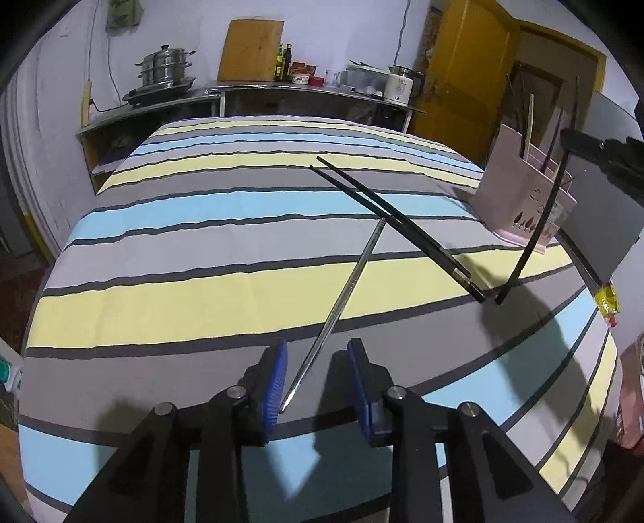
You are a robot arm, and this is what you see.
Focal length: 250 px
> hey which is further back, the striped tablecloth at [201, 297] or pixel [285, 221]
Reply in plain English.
That's pixel [285, 221].
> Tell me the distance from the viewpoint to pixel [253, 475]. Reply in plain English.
I'd estimate 0.081 m.
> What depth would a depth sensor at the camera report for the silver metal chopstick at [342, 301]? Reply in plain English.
Approximately 0.153 m.
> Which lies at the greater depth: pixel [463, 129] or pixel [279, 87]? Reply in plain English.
The more distant is pixel [463, 129].
